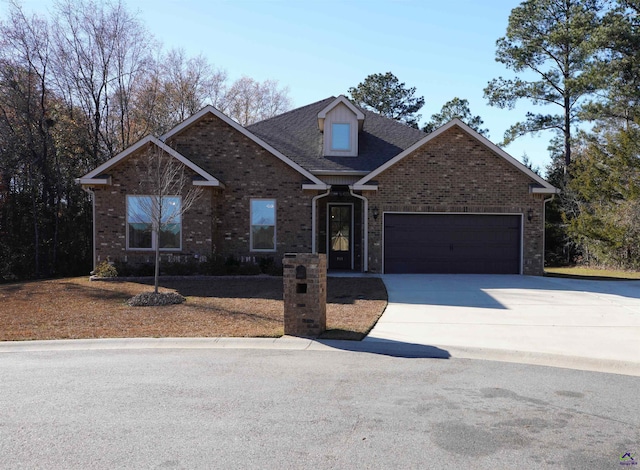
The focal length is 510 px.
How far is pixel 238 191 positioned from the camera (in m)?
17.3

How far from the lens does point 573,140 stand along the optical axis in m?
30.7

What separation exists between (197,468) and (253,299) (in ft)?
29.6

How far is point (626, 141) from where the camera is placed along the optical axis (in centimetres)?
2430

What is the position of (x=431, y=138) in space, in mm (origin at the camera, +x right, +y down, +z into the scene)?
(3761, -3255, 17281)

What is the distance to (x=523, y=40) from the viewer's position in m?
31.6

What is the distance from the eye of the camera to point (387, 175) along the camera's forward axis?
17.3 metres

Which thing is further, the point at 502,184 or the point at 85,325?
the point at 502,184

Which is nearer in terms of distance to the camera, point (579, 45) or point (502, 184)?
point (502, 184)

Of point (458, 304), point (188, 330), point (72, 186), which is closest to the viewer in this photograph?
point (188, 330)

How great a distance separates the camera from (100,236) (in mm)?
16516

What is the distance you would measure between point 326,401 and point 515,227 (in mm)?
14353

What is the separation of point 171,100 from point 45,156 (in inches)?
423

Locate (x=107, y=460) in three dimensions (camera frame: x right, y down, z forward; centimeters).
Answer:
(-157, 166, 378)

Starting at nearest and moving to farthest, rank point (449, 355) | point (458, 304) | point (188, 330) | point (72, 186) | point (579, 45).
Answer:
point (449, 355)
point (188, 330)
point (458, 304)
point (72, 186)
point (579, 45)

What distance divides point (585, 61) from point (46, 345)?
3169 cm

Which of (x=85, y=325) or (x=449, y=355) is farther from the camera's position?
(x=85, y=325)

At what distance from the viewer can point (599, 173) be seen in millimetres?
25750

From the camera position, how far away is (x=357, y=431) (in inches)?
171

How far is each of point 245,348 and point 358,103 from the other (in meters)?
36.4

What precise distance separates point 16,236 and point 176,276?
424 inches

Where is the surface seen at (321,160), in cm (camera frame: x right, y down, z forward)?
(6, -276, 1898)

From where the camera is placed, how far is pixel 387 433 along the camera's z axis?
14.1ft
